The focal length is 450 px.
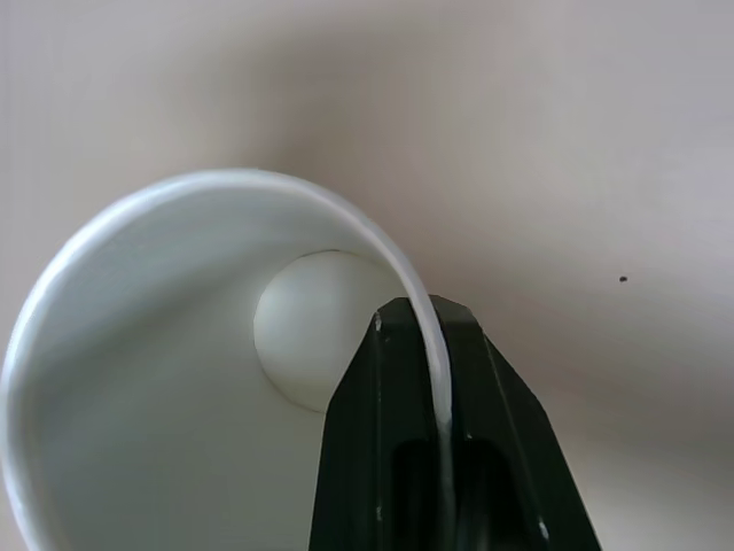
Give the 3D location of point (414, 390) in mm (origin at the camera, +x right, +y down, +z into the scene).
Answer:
(7, 16, 64)

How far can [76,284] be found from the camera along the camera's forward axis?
0.072 metres

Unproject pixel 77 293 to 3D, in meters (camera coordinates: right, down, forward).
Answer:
(-0.048, 0.003, 0.073)

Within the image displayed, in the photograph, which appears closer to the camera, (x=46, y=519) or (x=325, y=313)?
(x=46, y=519)

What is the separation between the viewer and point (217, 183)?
64 millimetres

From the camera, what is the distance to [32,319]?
7.0cm

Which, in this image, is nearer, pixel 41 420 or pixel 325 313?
pixel 41 420

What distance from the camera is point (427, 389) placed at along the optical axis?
0.065 meters

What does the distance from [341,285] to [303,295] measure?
0.012m

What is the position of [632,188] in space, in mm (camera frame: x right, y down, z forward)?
(86, -29, 146)

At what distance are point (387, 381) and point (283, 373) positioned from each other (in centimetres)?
8.1

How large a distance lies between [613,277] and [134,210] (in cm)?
14.0

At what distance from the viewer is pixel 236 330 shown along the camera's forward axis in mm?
132

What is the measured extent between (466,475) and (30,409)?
68 millimetres

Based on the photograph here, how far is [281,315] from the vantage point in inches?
5.38

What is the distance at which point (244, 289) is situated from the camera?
0.130 metres

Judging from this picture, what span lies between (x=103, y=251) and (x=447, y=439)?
0.196 feet

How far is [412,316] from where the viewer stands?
2.92 inches

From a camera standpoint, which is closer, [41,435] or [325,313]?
[41,435]

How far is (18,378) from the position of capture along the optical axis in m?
0.070
